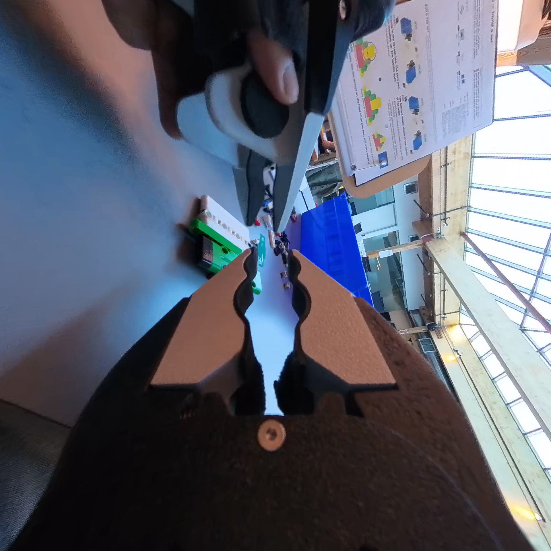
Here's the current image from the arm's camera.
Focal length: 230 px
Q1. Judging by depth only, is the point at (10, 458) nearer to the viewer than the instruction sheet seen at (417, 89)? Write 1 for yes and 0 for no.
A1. 1

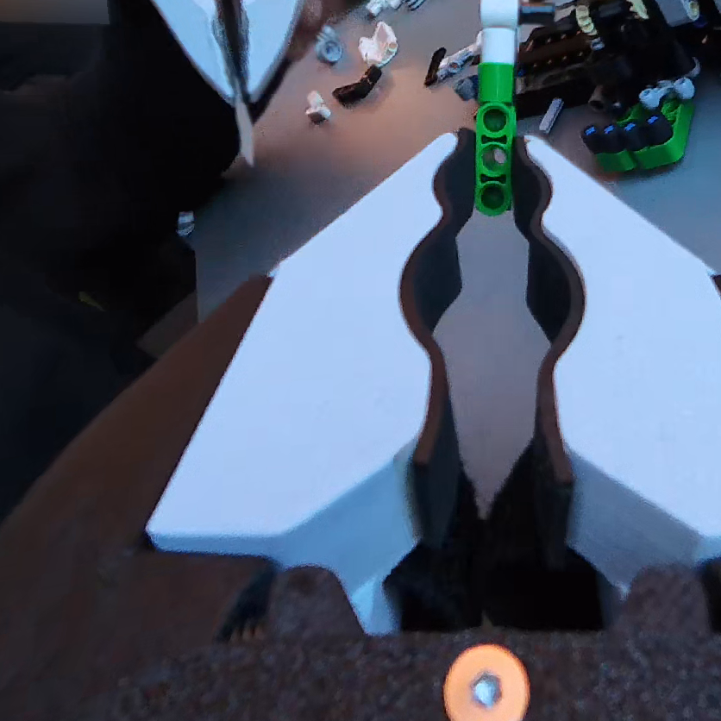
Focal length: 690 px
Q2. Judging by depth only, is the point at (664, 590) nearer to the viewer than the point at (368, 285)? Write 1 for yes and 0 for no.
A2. 1

